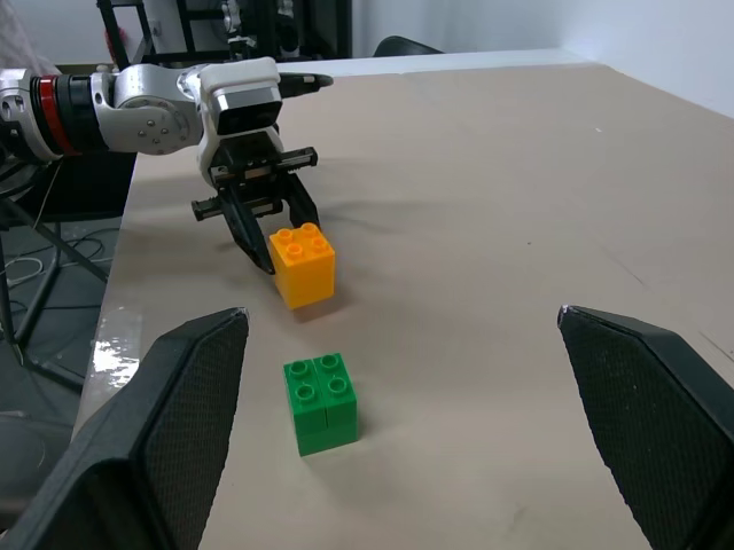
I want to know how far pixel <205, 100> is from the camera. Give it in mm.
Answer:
275 mm
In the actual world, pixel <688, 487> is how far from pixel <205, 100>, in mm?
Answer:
290 mm
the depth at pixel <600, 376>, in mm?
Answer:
85 mm
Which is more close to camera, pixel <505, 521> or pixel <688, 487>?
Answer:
pixel <688, 487>
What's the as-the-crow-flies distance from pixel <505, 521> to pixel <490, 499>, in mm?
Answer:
11 mm
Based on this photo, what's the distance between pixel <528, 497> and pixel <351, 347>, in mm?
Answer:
124 mm
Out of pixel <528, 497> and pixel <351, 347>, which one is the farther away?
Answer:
pixel <351, 347>
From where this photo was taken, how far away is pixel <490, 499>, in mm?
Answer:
207 mm
